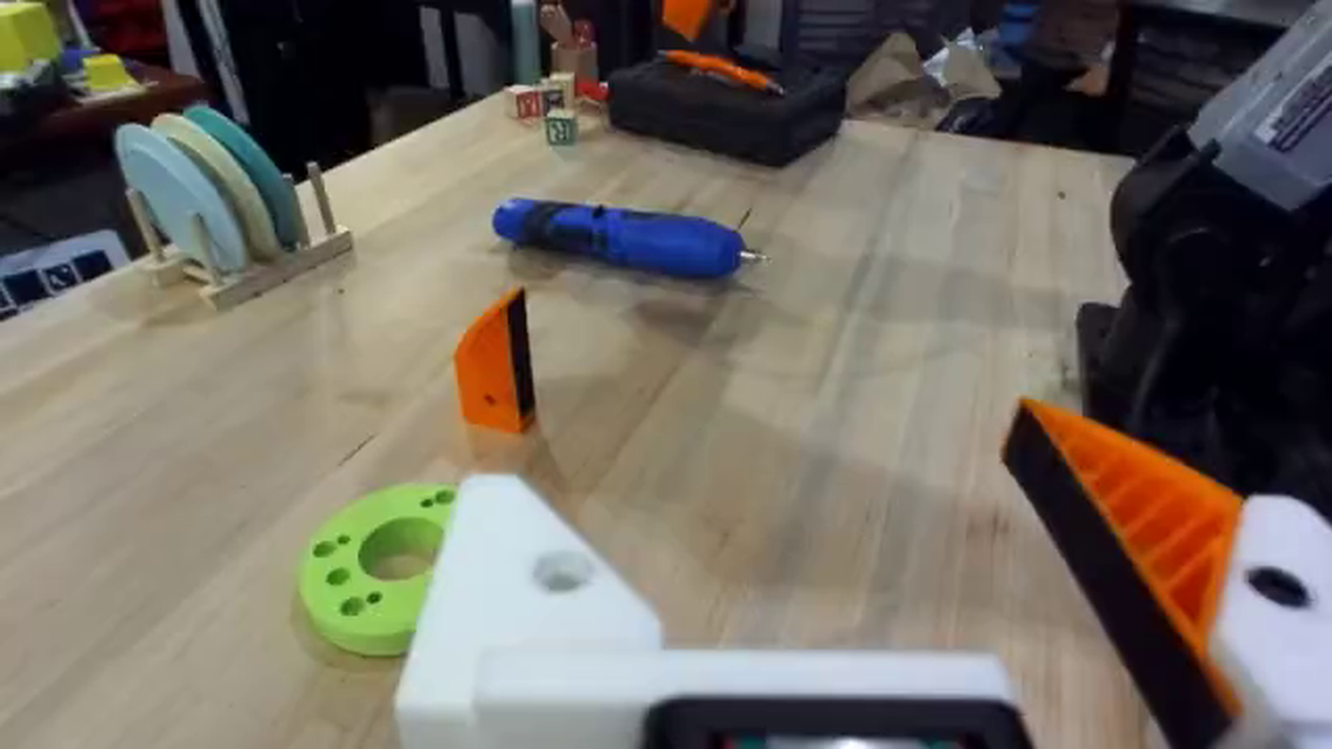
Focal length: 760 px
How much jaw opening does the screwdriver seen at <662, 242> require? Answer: around 4.2 cm
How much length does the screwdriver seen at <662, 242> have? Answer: around 22.1 cm
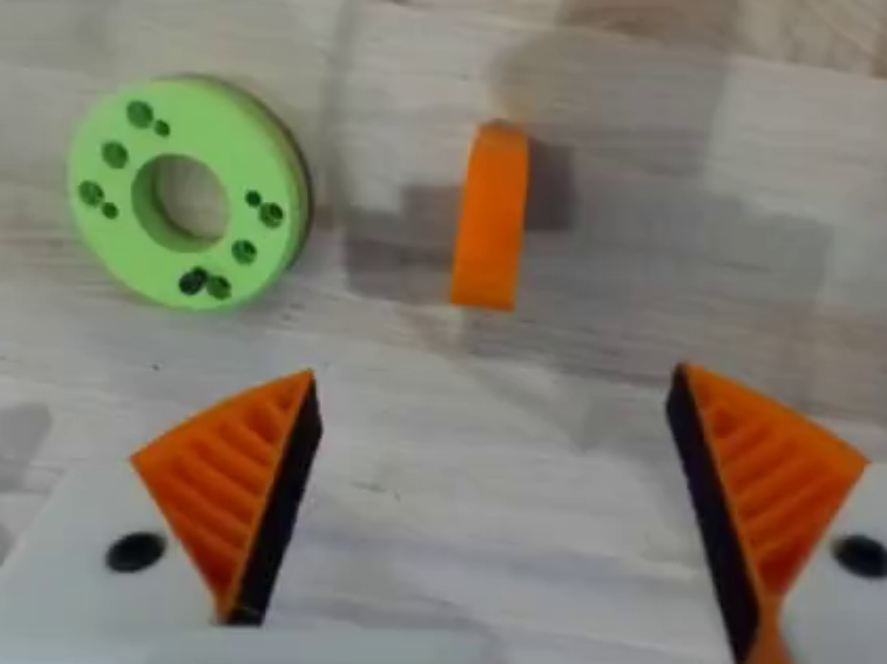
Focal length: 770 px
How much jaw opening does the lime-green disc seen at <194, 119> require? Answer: around 9.1 cm
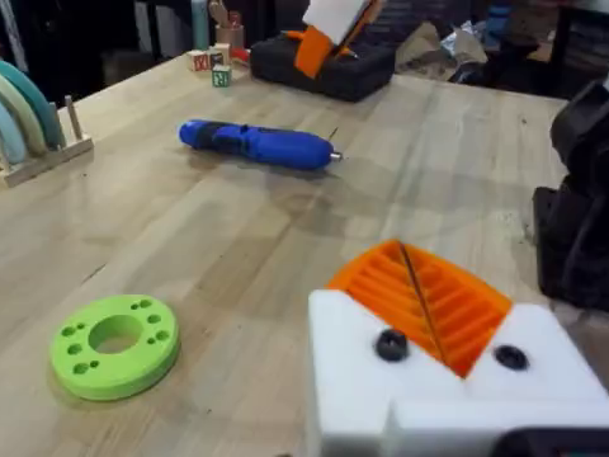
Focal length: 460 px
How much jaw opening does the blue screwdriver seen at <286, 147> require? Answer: around 4.5 cm
